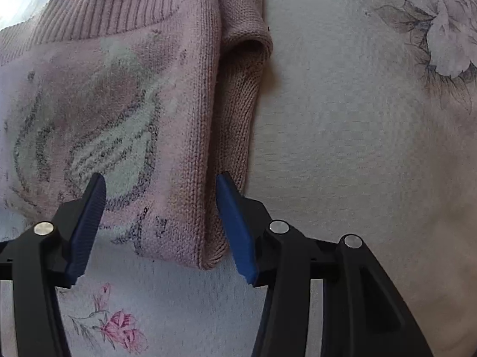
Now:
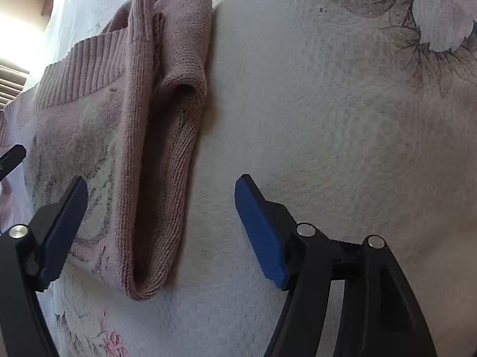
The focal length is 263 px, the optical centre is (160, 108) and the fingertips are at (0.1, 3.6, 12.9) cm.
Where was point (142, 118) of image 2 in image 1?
[215, 63]
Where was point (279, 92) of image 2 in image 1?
[336, 70]
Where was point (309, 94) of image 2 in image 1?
[361, 77]
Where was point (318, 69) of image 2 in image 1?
[367, 60]
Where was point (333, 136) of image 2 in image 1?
[381, 115]
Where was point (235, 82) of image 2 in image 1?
[292, 52]
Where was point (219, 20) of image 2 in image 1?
out of view
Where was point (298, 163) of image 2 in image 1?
[357, 132]
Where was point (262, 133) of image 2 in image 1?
[324, 101]
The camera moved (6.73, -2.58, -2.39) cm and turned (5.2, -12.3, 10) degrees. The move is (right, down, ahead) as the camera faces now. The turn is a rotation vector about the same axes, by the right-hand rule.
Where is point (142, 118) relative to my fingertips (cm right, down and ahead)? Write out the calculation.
Same point in image 1: (215, 63)
Lens distortion: small
With the camera's turn undone = (215, 63) rotated by (-5.2, 12.3, -10) degrees = (269, 71)
Disparity in x = 269 − 142 = 127 px
Pixels from centre = 269 − 160 = 109 px
Depth = (focal length × move right − pixels from centre × move ahead) / disparity = (263 × 6.73 − 109 × (-2.39)) / 127 = (1769.99 − (-260.51)) / 127 = 2030.5 / 127 = 16.0 cm
Right of the camera = (x − centre x) × depth / focal length = (142 − 160) × 16.0 / 263 = -1.1 cm
Down from the camera = (y − centre y) × depth / focal length = (118 − 108) × 16.0 / 263 = 0.6 cm
Offset = (right, down, depth) − fingertips = (-1.1, 0.6, 16.0) − (0.1, 3.6, 12.9) = (-1.2, -3.0, 3.1) cm
Would closing now pinch that exact spot? no
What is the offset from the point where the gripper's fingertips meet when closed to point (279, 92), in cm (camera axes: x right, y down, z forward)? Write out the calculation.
Same point in image 1: (336, 70)
Lens distortion: too large to triangulate
Depth ≈ 13.8 cm
Right of the camera ≈ 6.7 cm
Down from the camera ≈ -0.9 cm
Offset = (right, down, depth) − fingertips = (6.7, -0.9, 13.8) − (0.1, 3.6, 12.9) = (6.6, -4.5, 0.9) cm
Would closing now pinch that exact spot? no
